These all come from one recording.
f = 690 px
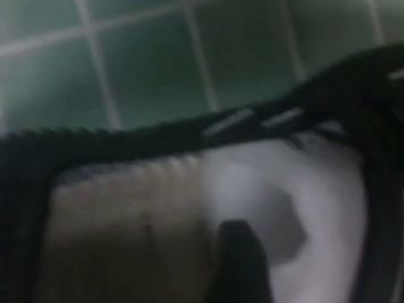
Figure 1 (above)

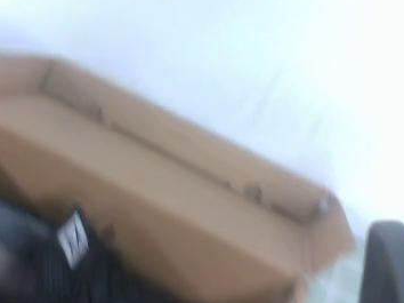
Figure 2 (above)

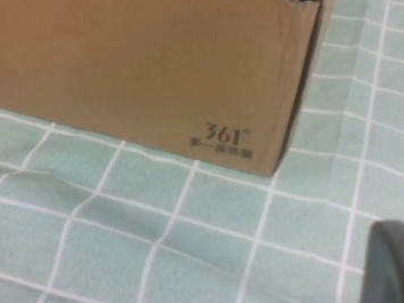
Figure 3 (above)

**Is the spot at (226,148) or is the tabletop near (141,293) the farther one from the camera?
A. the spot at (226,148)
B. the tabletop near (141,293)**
A

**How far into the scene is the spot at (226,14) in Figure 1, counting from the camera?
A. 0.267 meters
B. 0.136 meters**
A

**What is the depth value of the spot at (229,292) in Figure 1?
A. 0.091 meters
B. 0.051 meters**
A

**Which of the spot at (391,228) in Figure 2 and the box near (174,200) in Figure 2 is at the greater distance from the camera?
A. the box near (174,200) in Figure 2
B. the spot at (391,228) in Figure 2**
A

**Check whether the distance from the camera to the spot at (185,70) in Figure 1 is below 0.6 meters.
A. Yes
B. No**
A

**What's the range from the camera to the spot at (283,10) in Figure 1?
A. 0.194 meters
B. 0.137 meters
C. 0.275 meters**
C

